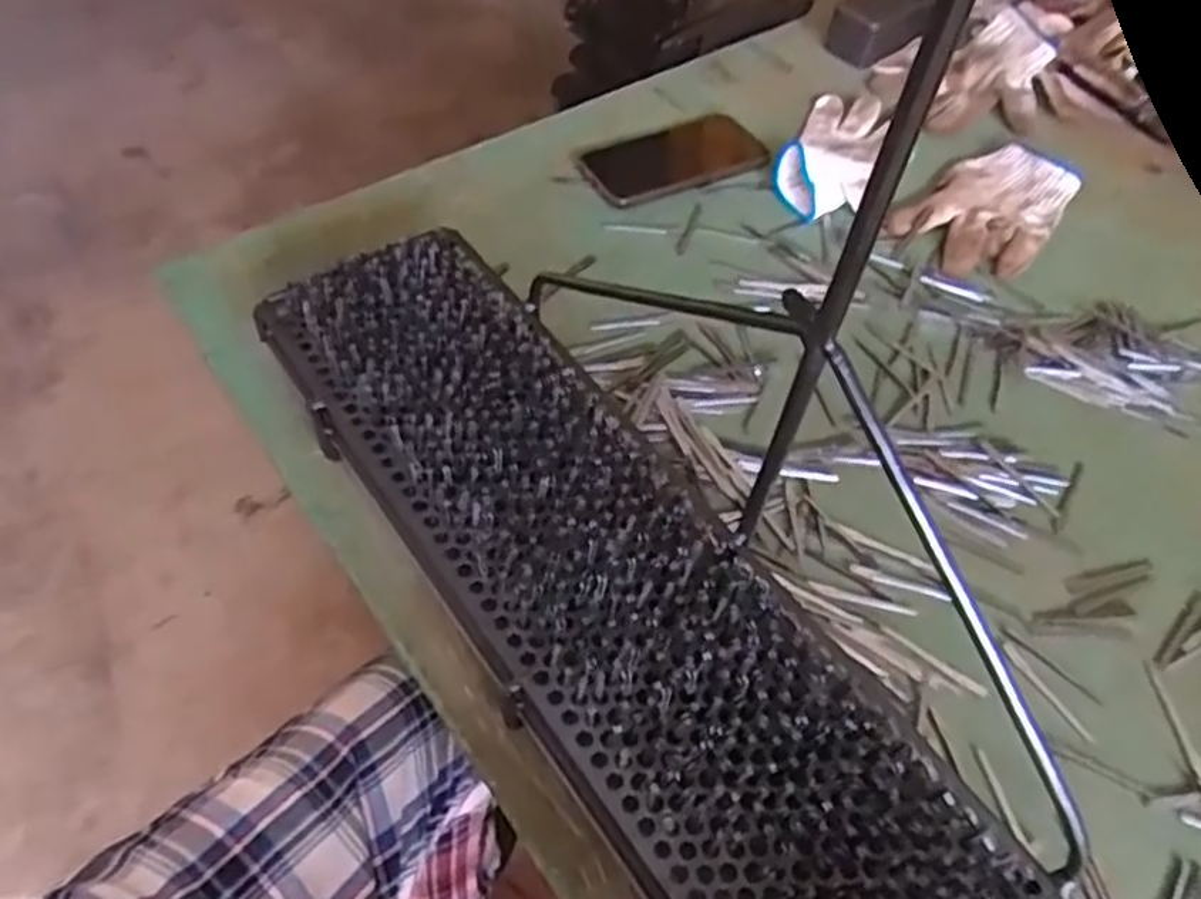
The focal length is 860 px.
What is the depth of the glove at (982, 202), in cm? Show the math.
Edges: (1026, 147), (945, 272)
Actual span across the line of sight ≈ 12.8 cm
Span in the image = sqrt((1026 - 945)^2 + (272 - 147)^2) = 149 px
Distance from the camera = focal length * actual span / span in the image = 860 * 12.8 / 149 = 73.9 cm
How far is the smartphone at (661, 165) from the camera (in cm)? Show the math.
Edges: (589, 184), (754, 135)
Actual span across the line of sight ≈ 14.8 cm
Span in the image = sqrt((754 - 589)^2 + (184 - 135)^2) = 172 px
Distance from the camera = focal length * actual span / span in the image = 860 * 14.8 / 172 = 74.0 cm
